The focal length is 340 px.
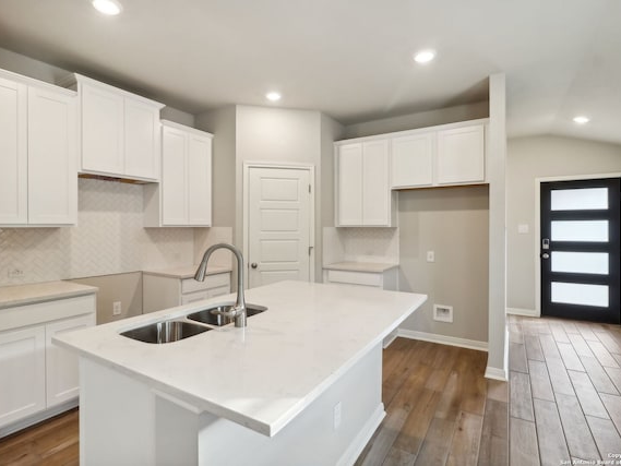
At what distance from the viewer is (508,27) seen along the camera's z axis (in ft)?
7.70

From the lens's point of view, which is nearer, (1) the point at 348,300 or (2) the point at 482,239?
(1) the point at 348,300

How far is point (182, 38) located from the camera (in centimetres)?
249

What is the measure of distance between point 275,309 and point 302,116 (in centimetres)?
281

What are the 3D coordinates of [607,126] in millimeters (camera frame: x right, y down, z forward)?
(3434, -1240, 4034)

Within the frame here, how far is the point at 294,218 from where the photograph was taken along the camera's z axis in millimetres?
3944

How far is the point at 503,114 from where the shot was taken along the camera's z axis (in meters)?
3.06

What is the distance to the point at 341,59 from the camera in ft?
9.33

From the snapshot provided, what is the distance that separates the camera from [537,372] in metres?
3.23

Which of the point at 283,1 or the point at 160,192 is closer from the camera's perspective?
the point at 283,1

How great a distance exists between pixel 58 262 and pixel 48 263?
3.0 inches

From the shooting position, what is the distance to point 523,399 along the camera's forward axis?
273 cm

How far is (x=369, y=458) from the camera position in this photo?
6.61 ft

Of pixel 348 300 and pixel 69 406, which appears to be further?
pixel 69 406

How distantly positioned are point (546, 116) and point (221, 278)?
423cm

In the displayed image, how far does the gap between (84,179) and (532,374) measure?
4.44 metres

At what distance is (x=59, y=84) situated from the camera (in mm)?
2824

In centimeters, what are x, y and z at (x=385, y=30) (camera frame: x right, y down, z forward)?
(52, -141, 240)

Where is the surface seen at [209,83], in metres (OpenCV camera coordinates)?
(-0.97, -1.43, 3.27)

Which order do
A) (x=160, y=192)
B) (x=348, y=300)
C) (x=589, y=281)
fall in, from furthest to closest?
(x=589, y=281), (x=160, y=192), (x=348, y=300)

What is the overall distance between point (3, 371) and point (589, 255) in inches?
254

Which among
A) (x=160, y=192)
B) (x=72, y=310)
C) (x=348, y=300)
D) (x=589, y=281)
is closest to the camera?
(x=348, y=300)

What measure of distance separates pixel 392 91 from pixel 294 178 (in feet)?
4.51
